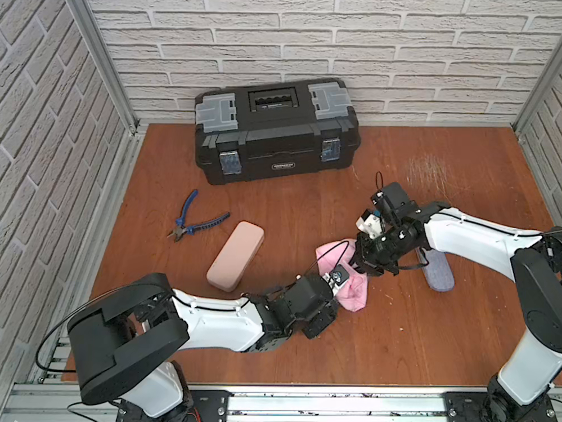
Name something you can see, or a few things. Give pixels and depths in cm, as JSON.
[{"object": "pink eyeglass case", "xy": [230, 267], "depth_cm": 91.8}, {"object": "black plastic toolbox", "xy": [248, 130], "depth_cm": 97.2}, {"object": "blue handled pliers", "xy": [181, 228], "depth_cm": 98.5}]
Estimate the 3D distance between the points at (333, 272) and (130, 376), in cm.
41.2
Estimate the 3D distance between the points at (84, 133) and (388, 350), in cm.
86.7
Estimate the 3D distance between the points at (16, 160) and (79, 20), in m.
0.390
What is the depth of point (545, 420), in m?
0.749
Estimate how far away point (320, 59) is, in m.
1.102
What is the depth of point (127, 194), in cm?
106.6
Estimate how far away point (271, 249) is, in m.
0.973
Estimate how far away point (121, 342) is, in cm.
46.4
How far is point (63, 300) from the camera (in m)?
0.936
